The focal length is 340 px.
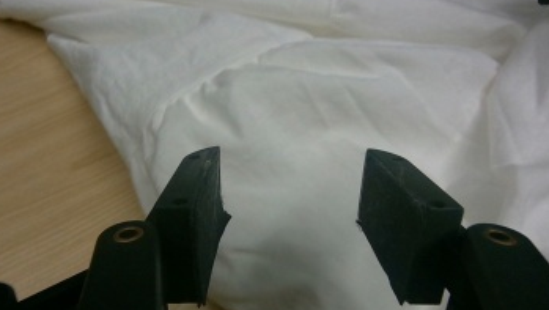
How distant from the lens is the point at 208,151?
0.11 m

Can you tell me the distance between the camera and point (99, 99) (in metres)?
0.21

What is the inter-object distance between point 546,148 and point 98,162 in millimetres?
265

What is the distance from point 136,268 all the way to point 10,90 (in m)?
0.24

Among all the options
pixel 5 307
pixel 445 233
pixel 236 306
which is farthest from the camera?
pixel 236 306

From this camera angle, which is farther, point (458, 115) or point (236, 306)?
point (458, 115)

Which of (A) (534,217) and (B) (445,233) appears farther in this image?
(A) (534,217)

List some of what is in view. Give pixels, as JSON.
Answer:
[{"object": "cloth", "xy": [305, 95]}]

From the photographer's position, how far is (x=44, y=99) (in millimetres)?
226

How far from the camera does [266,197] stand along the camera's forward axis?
0.592ft

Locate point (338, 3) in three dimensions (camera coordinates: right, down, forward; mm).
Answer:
(54, -127, 293)

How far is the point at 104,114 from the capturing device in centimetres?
20.7

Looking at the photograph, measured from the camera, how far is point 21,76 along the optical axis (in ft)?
0.78

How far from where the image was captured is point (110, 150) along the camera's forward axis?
0.20m

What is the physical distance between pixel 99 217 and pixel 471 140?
0.22m

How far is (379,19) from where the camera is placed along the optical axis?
0.957ft

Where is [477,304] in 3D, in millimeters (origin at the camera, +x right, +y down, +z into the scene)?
(38, 28, 64)

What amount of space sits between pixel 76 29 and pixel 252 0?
141 millimetres
